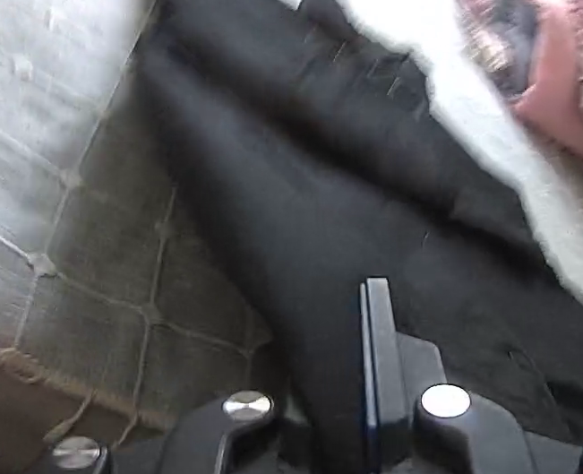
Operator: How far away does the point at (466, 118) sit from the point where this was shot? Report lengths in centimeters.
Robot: 92.4 cm
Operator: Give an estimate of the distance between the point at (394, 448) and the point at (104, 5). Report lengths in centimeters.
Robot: 44.3 cm
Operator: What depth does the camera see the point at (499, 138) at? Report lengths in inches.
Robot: 39.7 in
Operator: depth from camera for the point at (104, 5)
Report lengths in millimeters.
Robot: 420 mm
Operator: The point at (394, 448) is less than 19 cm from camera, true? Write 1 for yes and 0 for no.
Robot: 1
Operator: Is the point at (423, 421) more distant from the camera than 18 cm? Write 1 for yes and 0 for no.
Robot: 0
